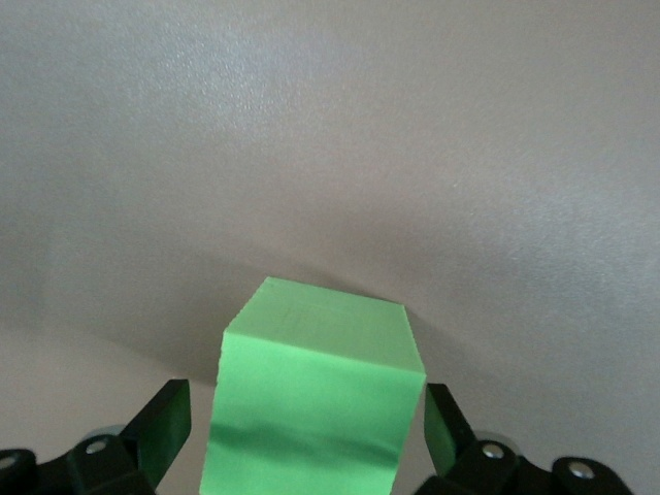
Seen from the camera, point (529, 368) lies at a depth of 17.8cm.
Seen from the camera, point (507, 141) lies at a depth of 15.8cm.
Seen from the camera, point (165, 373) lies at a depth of 18.7cm.
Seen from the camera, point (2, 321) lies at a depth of 18.6cm.
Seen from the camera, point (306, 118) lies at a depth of 16.0cm.
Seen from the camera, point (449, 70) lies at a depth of 15.3cm.
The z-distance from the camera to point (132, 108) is 16.2cm.
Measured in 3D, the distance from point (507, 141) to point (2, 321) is 23.9cm.
